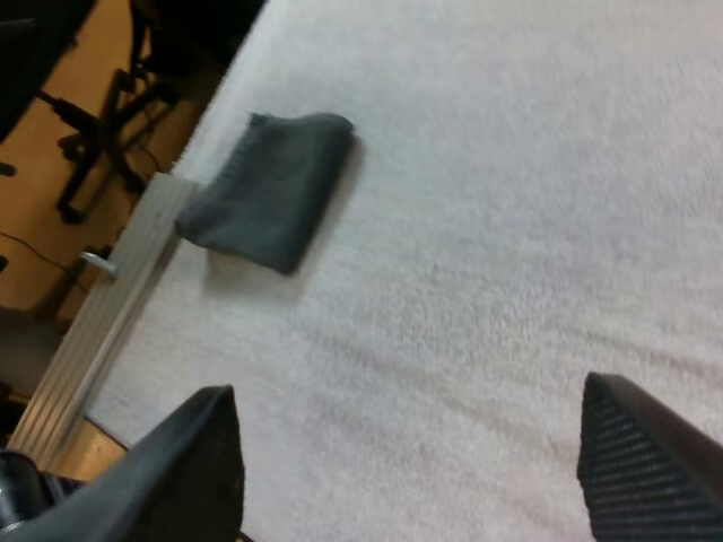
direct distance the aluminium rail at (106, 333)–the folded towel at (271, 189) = 245 mm
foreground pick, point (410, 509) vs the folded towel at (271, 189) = Point (410, 509)
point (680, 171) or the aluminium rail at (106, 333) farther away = The aluminium rail at (106, 333)
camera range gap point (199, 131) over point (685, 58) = 310 mm
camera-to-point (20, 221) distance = 2814 mm
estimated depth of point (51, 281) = 2516 mm
